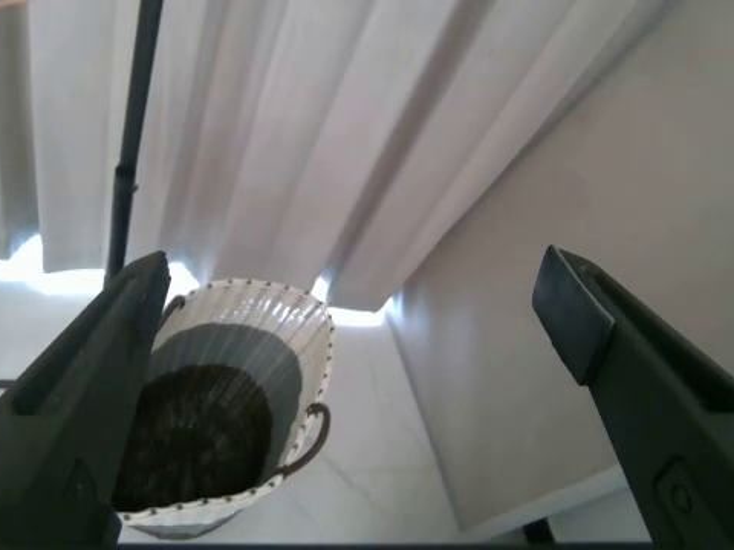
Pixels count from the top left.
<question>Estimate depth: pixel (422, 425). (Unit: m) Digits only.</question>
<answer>1.434</answer>
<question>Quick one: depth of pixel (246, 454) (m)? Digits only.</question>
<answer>1.108</answer>
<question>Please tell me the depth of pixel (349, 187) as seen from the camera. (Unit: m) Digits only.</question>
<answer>1.089</answer>
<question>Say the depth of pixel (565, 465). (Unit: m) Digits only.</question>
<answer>1.084</answer>
